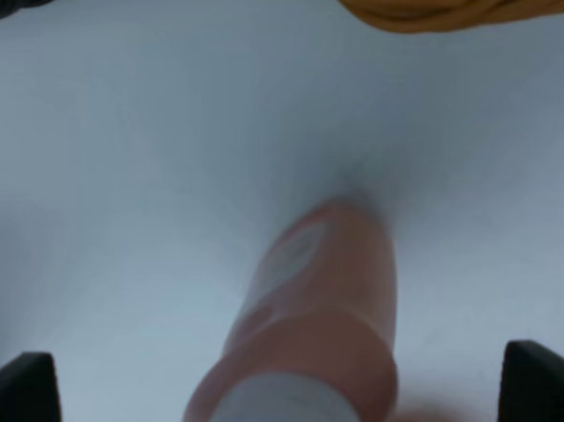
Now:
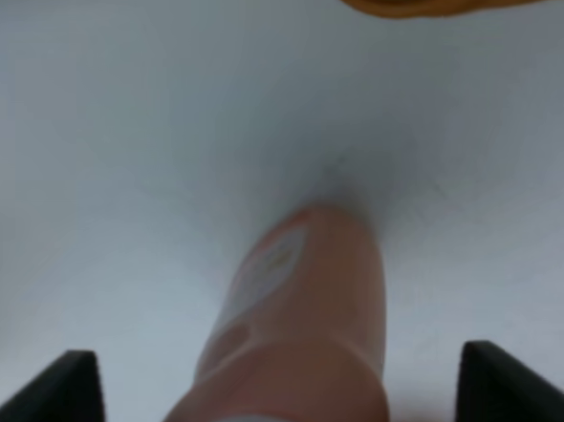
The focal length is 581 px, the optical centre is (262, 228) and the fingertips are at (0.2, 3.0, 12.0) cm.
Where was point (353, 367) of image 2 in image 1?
[362, 336]
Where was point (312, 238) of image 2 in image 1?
[329, 230]
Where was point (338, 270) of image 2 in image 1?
[351, 259]
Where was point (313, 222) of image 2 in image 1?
[331, 217]
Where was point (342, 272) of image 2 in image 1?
[355, 260]
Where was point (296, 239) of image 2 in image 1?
[316, 232]
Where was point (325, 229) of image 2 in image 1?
[339, 224]
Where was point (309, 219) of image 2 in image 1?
[327, 214]
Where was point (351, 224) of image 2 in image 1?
[365, 219]
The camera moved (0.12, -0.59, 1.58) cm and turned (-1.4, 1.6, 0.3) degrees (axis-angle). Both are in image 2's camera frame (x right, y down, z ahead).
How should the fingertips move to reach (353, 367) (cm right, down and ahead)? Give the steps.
Same point in image 1: (362, 336)
Lens distortion: small
Without the rotation = (362, 336) rotated by (1.4, -1.6, -0.3) degrees = (346, 320)
Shift in y = 320 - 367 = -47 px
Pixels from centre = 320 - 228 = 92 px
Depth = (focal length × move down - pixels from centre × move ahead) / shift = (581 × (-0.59) - 92 × 1.58) / (-47) = (-342.79 - 145.36) / (-47) = -488.15 / (-47) = 10.4 cm
Right of the camera = (x - centre x) × depth / focal length = (353 - 262) × 10.4 / 581 = 1.6 cm
Down from the camera = (y - centre y) × depth / focal length = (367 - 228) × 10.4 / 581 = 2.5 cm
From the fingertips = (right, down, depth) - fingertips = (1.6, 2.5, 10.4) - (0.2, 3.0, 12.0) = (1.4, -0.5, -1.6) cm
If I closed now, would that point be between the fingertips? maybe
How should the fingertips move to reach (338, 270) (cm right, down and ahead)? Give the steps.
Same point in image 1: (351, 259)
Lens distortion: small
Without the rotation = (351, 259) rotated by (1.4, -1.6, -0.3) degrees = (335, 244)
Shift in y = 244 - 270 = -26 px
Pixels from centre = 244 - 228 = 16 px
Depth = (focal length × move down - pixels from centre × move ahead) / shift = (581 × (-0.59) - 16 × 1.58) / (-26) = (-342.79 - 25.28) / (-26) = -368.07 / (-26) = 14.2 cm
Right of the camera = (x - centre x) × depth / focal length = (338 - 262) × 14.2 / 581 = 1.9 cm
Down from the camera = (y - centre y) × depth / focal length = (270 - 228) × 14.2 / 581 = 1.0 cm
From the fingertips = (right, down, depth) - fingertips = (1.9, 1.0, 14.2) - (0.2, 3.0, 12.0) = (1.7, -2.0, 2.2) cm
If I closed now, would that point be between the fingertips? no
